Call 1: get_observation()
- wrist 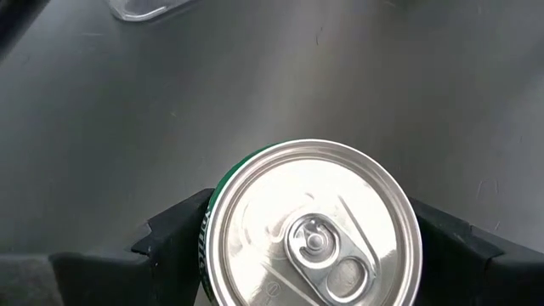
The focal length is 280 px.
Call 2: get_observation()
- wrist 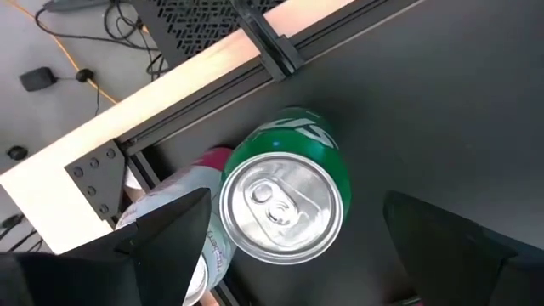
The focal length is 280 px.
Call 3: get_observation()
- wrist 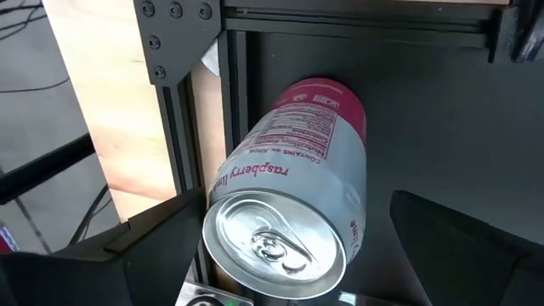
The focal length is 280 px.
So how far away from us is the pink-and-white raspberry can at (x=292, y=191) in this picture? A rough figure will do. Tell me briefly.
I'd say 9 cm.

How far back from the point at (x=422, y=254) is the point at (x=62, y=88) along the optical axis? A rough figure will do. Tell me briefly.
Around 131 cm deeper.

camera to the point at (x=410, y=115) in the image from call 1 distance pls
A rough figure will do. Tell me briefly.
The point at (x=410, y=115) in the image from call 1 sits about 20 cm away.

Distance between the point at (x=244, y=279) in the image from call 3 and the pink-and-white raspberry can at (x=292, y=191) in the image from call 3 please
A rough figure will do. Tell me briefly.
About 5 cm, straight-line.

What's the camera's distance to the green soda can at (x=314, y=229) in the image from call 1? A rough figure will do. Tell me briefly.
Its depth is about 7 cm.

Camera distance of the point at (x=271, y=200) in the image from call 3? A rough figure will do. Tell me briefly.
Looks like 9 cm.

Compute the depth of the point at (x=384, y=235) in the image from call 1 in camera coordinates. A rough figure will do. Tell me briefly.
7 cm, roughly.

